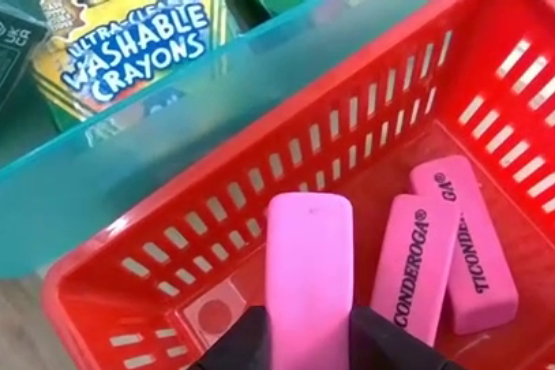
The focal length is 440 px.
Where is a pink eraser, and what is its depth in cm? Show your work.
Position in the image: (308, 250)
Endpoints: (269, 317), (348, 316)
Apparent span = √((348 - 269)² + (317 - 316)²) = 79 px
Physical span ≈ 1.8 cm
Depth = focal length × physical span / apparent span = 440 × 1.8 / 79 = 10.0 cm
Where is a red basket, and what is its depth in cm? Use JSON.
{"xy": [497, 82], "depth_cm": 13.7}
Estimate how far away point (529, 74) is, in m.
0.126
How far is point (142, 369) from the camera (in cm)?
11.6
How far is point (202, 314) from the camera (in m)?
0.154
